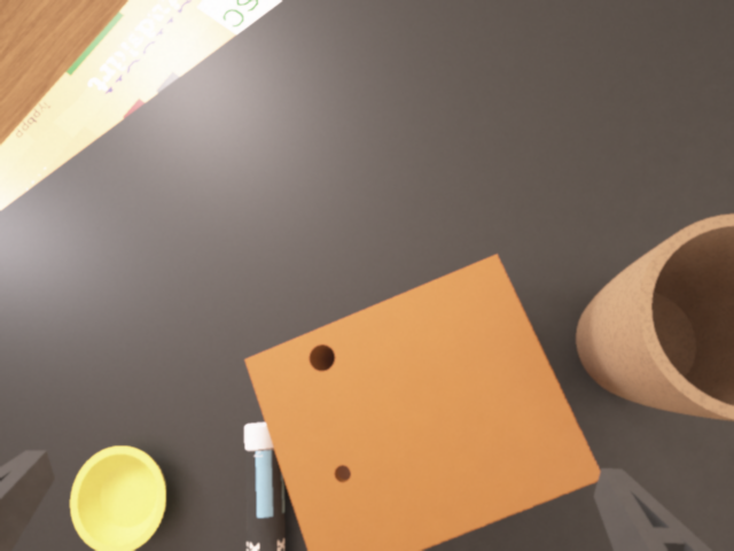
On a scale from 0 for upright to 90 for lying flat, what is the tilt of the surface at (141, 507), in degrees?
~90°
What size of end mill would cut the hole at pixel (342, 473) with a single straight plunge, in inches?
~0.3 inches
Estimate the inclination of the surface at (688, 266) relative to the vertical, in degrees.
~2°
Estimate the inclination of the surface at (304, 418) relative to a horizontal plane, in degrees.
~0°
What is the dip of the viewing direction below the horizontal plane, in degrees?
~76°
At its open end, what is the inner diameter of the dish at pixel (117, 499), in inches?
~1.7 inches
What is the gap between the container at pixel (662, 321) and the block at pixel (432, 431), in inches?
~0.8 inches
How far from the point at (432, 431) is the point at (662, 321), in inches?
~5.0 inches
